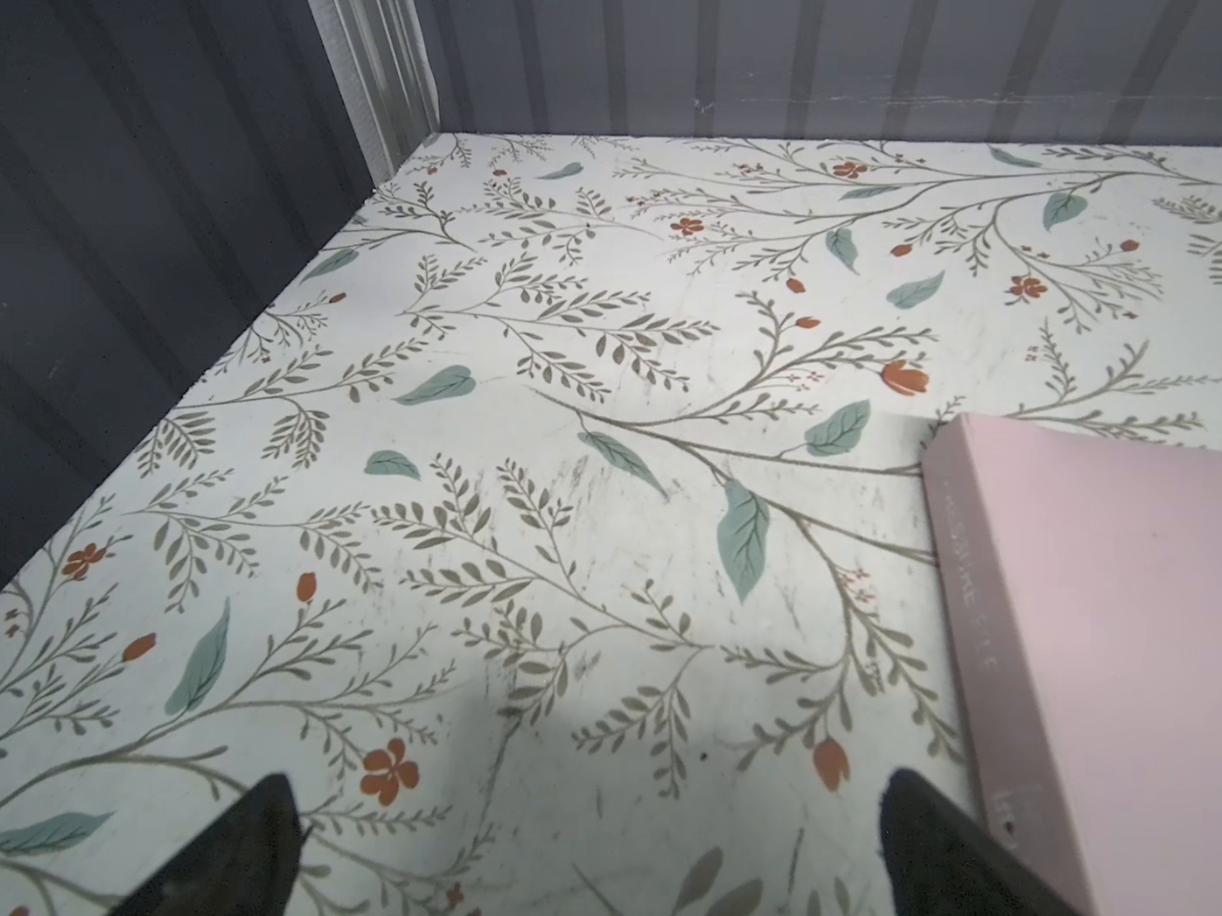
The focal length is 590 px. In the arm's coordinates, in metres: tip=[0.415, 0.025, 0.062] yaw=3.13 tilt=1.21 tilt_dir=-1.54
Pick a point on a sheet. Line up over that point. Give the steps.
Sheet: pixel (507, 562)
Going straight down, the gripper lands at: (608, 875)
Offset right in the picture ≈ -0.028 m
Offset up in the picture ≈ 0.078 m
Picture right, in the arm's axes = (cos(yaw), sin(yaw)) = (cos(3.13), sin(3.13)) = (-1.000, 0.012)
Picture up, in the arm's axes = (-sin(yaw), cos(yaw)) = (-0.012, -1.000)
Move = offset right × picture right + offset up × picture up = -0.028 × (-1.000, 0.012) + 0.078 × (-0.012, -1.000) = (0.027, -0.078) m
Target = tip + move = (0.415, 0.025) + (0.027, -0.078) = (0.442, -0.053) m
Length of the move = √(0.027² + (-0.078)²) = 0.083 m
Lined up to begin with (within 0.02 m)? 0.083 ≥ 0.02, so no
